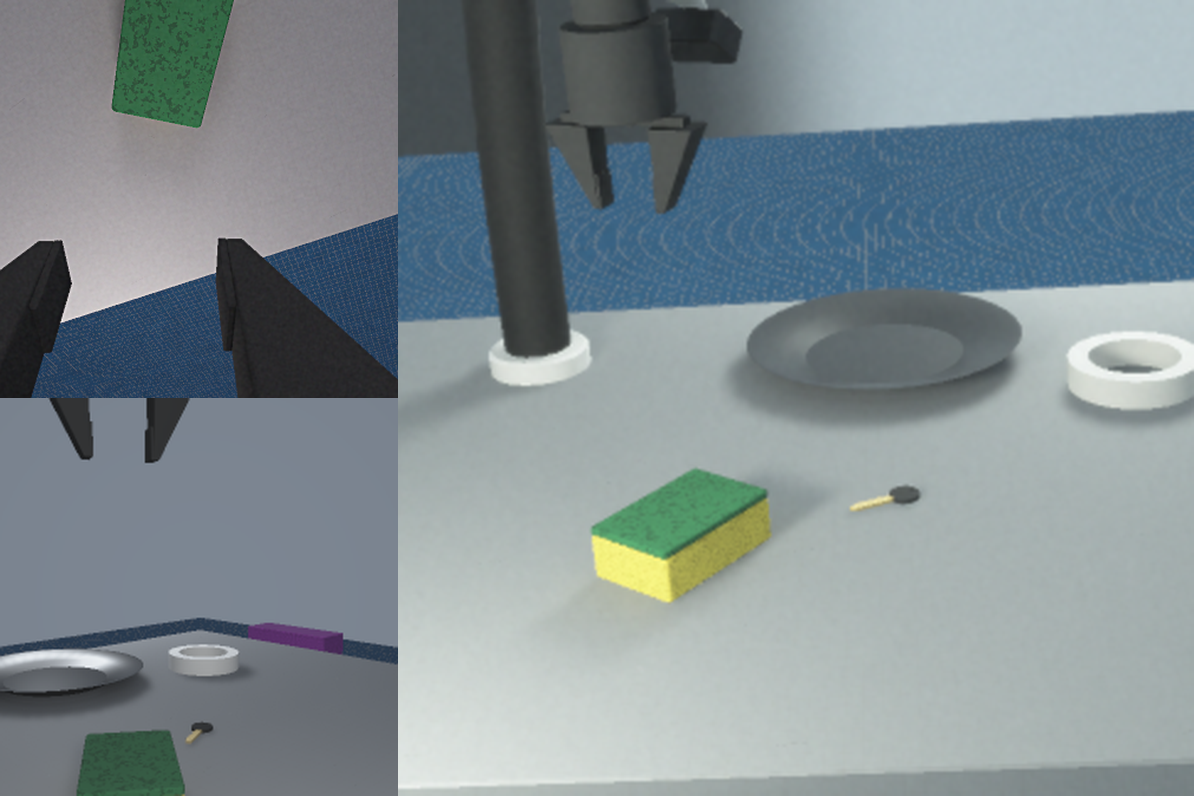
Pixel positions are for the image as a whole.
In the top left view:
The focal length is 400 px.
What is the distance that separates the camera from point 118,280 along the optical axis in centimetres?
44.8

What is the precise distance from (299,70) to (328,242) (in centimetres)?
127.9

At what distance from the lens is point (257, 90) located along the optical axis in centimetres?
33.9

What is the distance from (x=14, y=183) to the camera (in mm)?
374

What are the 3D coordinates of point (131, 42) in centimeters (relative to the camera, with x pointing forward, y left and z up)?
(27.6, 4.6, 10.7)

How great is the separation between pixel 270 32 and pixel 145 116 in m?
0.114

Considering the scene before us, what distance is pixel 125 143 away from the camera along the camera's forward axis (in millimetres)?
358

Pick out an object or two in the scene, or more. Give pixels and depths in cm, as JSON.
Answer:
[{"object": "sponge", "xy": [170, 50], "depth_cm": 28.1}]

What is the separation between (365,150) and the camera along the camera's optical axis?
1.229 feet

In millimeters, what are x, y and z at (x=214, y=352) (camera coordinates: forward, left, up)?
(1846, -69, -707)

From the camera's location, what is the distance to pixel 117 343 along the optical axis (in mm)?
1783

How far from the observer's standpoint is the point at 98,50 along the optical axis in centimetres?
31.4

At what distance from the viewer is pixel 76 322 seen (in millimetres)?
1700

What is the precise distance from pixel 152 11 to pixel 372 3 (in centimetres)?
16.4

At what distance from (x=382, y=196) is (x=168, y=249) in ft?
0.716
